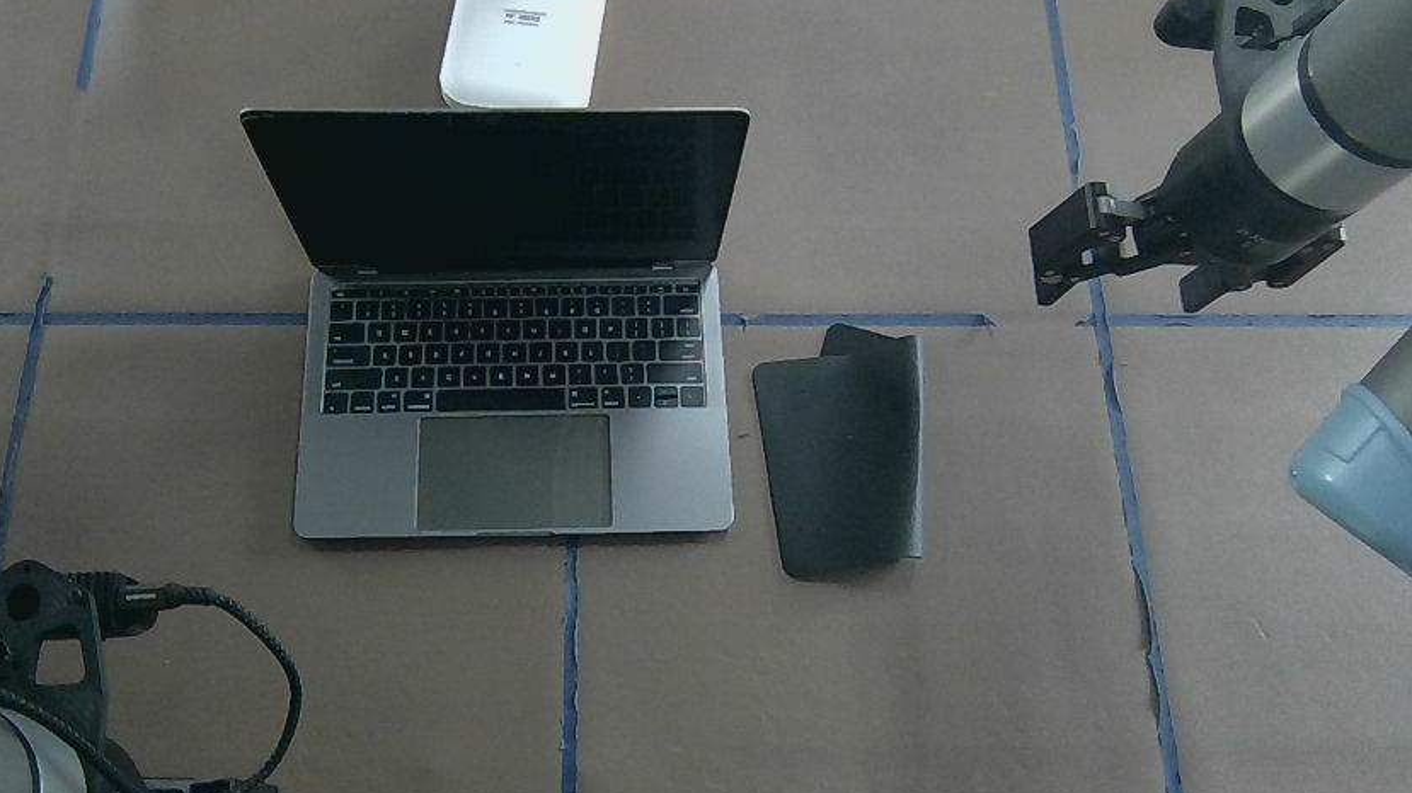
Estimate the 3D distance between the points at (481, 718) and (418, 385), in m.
0.244
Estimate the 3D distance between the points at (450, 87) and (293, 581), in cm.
41.6
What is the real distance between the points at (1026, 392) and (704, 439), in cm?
24.5
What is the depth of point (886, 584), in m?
0.828
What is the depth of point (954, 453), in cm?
86.1
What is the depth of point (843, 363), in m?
0.888
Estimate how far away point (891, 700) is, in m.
0.798
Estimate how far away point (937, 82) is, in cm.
97.8
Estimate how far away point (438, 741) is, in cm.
78.9
